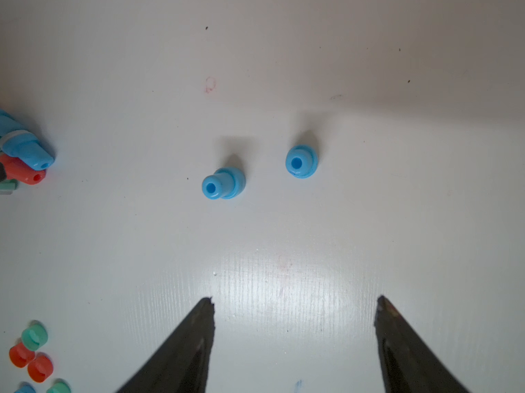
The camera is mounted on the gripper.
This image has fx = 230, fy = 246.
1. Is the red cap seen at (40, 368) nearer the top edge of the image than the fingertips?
No
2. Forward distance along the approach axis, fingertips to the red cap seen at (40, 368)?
8.9cm
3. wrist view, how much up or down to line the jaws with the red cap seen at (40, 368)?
Down: 21.7cm
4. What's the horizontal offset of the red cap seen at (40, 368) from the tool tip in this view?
Left: 30.2cm
